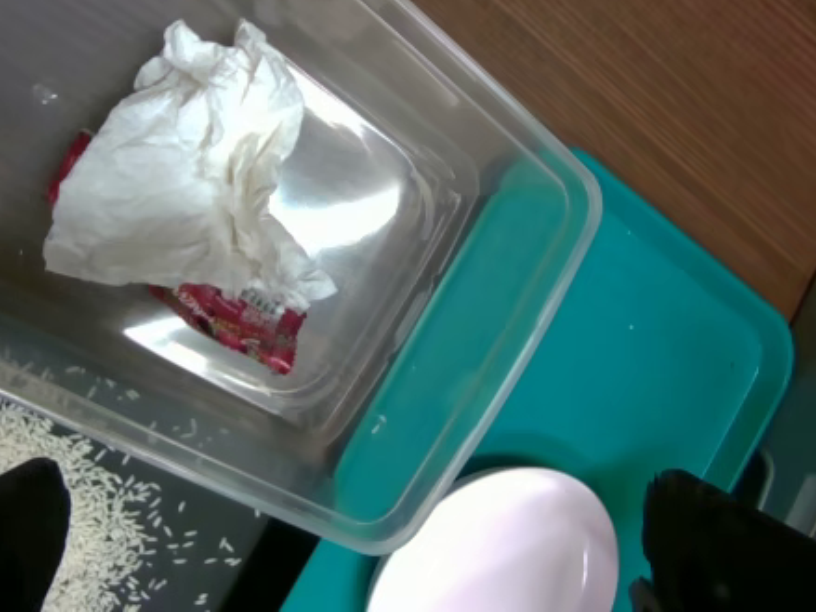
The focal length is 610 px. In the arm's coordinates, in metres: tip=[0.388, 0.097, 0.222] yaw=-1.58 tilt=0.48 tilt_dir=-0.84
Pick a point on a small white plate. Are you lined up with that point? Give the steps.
Small white plate: pixel (512, 549)
Going straight down, the gripper lands at: (210, 300)
Gap right in the image ≈ 0.196 m
Gap up in the image ≈ -0.187 m
Image right, in the arm's axes = (cos(yaw), sin(yaw)) = (cos(-1.58), sin(-1.58)) = (-0.009, -1.000)
Image up, in the arm's axes = (-sin(yaw), cos(yaw)) = (1.000, -0.009)
Move = gap right · image right + gap up · image up = 0.196 · (-0.009, -1.000) + (-0.187) · (1.000, -0.009) = (-0.189, -0.194) m
Target = tip + move = (0.388, 0.097) + (-0.189, -0.194) = (0.199, -0.097) m
Distance to move = √((-0.189)² + (-0.194)²) = 0.271 m
Lined up (within 0.02 m)? 0.271 ≥ 0.02, so no
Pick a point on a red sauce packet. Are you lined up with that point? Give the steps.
Red sauce packet: pixel (255, 326)
Going straight down, the gripper lands at: (210, 300)
Gap right in the image ≈ 0.020 m
Gap up in the image ≈ -0.014 m
Image right, in the arm's axes = (cos(yaw), sin(yaw)) = (cos(-1.58), sin(-1.58)) = (-0.009, -1.000)
Image up, in the arm's axes = (-sin(yaw), cos(yaw)) = (1.000, -0.009)
Move = gap right · image right + gap up · image up = 0.020 · (-0.009, -1.000) + (-0.014) · (1.000, -0.009) = (-0.014, -0.020) m
Target = tip + move = (0.388, 0.097) + (-0.014, -0.020) = (0.374, 0.077) m
Distance to move = √((-0.014)² + (-0.020)²) = 0.024 m
Lined up (within 0.02 m)? 0.024 ≥ 0.02, so no
